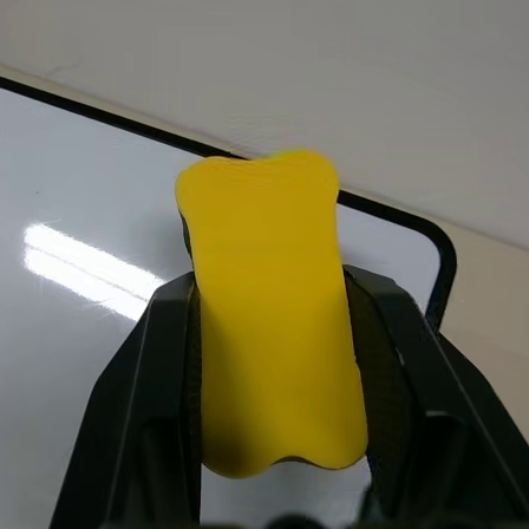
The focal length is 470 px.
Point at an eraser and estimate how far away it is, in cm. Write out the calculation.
Location: (266, 306)
Endpoints: (255, 159), (287, 459)
Apparent size = sqrt((287 - 255)^2 + (459 - 159)^2) = 302 px
Physical size ≈ 6.4 cm
Distance = focal length * physical size / apparent size = 470 * 6.4 / 302 = 10.0 cm
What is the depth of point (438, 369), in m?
0.066
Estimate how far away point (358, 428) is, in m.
0.083
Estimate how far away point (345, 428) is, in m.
0.083
